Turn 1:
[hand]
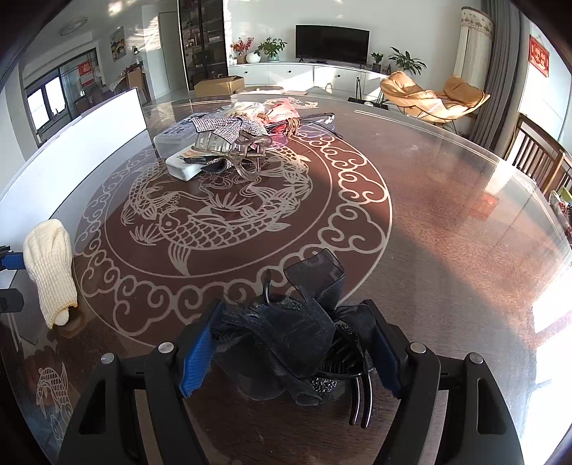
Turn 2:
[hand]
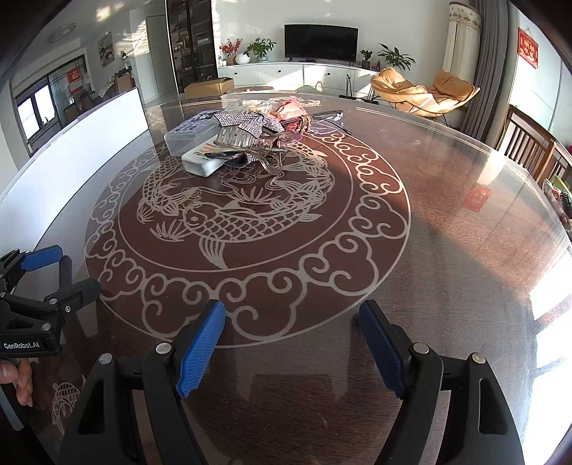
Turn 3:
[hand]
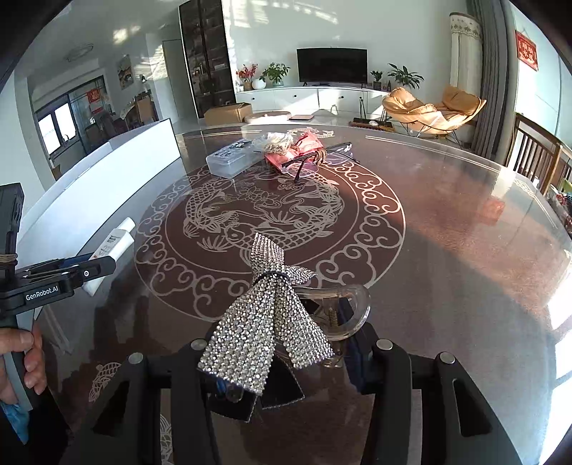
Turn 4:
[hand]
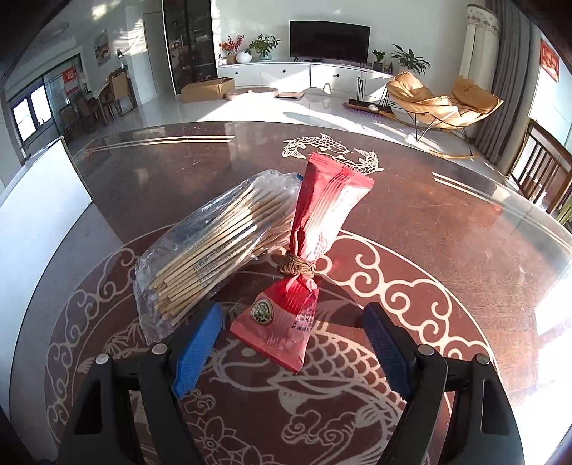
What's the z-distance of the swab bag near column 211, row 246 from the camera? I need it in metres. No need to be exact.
0.13 m
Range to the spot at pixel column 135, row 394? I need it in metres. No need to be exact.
0.09 m
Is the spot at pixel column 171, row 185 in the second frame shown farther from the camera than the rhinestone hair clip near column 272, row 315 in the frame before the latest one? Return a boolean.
True
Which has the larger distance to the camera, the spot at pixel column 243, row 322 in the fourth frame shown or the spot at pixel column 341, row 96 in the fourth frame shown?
The spot at pixel column 341, row 96 in the fourth frame shown
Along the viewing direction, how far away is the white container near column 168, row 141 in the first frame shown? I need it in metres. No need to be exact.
0.22 m
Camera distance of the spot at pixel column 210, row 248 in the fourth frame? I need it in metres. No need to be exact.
0.13 m
